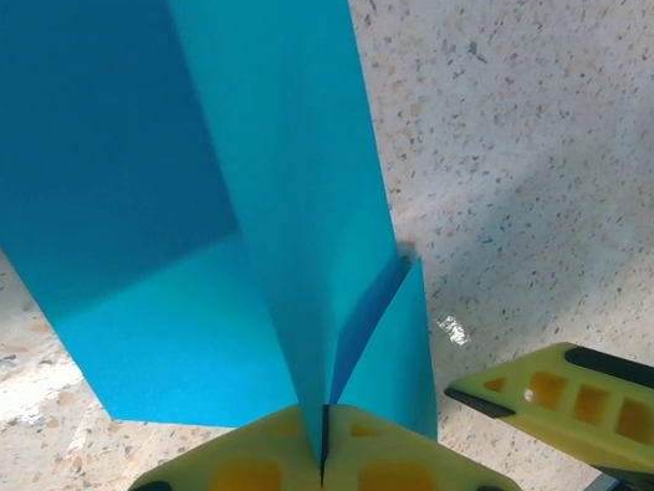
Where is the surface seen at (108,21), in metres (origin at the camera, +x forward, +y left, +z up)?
(0.090, 0.041, 0.042)

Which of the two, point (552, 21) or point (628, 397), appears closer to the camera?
point (628, 397)

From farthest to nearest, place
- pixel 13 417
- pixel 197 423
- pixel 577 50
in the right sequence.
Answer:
1. pixel 577 50
2. pixel 197 423
3. pixel 13 417

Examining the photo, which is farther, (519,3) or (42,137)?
(519,3)

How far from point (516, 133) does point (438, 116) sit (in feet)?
0.128

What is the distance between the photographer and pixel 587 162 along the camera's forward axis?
0.199m

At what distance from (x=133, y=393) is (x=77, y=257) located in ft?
0.130

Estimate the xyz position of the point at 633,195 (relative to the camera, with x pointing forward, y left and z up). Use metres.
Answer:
(0.228, -0.144, 0.023)

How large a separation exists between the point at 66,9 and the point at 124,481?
0.116 m

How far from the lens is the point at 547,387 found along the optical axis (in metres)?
0.147

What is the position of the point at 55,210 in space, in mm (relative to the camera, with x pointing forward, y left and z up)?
(96, 55, 7)

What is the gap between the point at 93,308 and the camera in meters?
0.107

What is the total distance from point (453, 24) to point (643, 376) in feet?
0.375

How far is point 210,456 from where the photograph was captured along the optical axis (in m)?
0.068

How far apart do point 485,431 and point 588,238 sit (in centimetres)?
10.0

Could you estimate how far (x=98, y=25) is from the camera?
9.0cm

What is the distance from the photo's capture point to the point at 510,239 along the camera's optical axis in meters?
0.188

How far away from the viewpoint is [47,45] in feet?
0.285

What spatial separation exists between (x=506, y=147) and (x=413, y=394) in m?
0.092

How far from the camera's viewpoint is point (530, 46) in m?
0.160

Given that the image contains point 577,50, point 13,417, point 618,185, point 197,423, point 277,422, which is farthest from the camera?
point 618,185

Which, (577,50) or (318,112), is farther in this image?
(577,50)

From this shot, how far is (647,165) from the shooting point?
0.744ft
